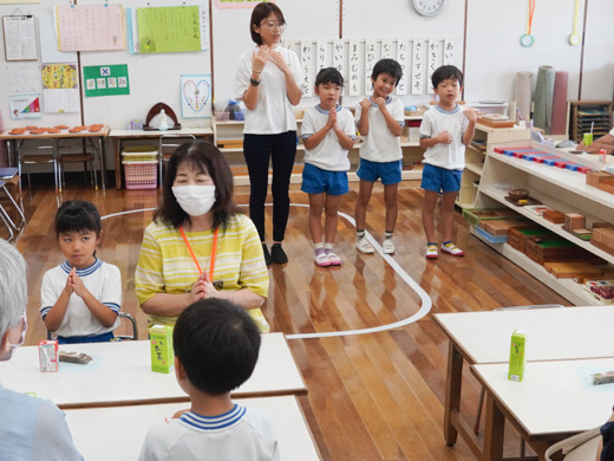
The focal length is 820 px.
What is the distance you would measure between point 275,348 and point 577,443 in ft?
3.55

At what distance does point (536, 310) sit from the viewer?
133 inches

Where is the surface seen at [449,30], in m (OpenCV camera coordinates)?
(1.54, -2.18, 9.03)

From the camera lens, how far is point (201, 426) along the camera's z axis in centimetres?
191

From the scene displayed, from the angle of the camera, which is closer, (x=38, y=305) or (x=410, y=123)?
(x=38, y=305)

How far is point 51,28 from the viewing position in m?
8.30

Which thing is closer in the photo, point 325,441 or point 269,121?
point 325,441

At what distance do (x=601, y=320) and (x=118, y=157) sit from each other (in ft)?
20.4

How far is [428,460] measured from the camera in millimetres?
3416

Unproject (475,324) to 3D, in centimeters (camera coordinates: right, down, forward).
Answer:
(65, 36, 323)

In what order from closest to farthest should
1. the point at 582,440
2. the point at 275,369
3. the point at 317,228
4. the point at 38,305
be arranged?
1. the point at 582,440
2. the point at 275,369
3. the point at 38,305
4. the point at 317,228

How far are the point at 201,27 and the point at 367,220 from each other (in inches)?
114

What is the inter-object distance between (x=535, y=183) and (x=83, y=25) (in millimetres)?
4794

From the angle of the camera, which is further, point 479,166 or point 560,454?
point 479,166

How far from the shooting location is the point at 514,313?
335 cm

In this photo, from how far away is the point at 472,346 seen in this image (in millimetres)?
3040

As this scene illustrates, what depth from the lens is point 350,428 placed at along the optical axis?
368cm

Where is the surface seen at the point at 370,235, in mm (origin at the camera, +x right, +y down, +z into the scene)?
(510, 43, 6734)

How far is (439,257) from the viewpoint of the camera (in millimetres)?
6284

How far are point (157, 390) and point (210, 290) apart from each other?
1.67 ft

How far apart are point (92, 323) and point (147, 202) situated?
477 centimetres

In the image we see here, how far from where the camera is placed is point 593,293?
202 inches

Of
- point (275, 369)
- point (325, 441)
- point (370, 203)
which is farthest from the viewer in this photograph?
point (370, 203)
